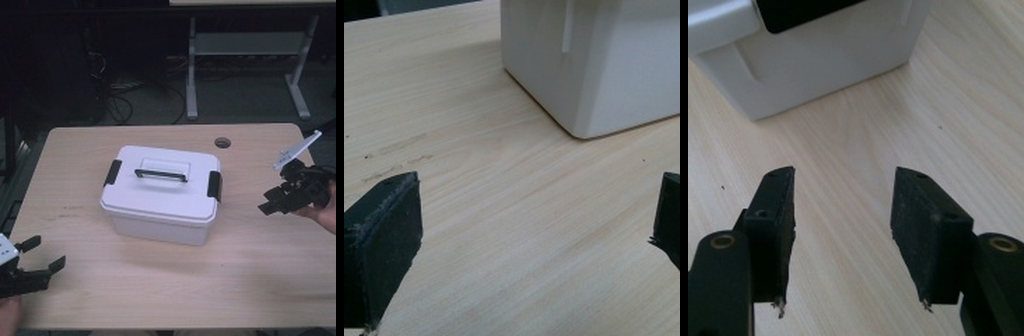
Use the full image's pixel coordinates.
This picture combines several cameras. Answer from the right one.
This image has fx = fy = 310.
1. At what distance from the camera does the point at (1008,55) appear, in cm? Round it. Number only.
28
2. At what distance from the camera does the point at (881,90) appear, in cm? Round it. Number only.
27
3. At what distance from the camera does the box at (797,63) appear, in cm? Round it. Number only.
20
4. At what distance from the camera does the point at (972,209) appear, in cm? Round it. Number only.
25
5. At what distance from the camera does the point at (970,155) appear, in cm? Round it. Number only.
26
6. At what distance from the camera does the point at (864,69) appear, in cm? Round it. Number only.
25
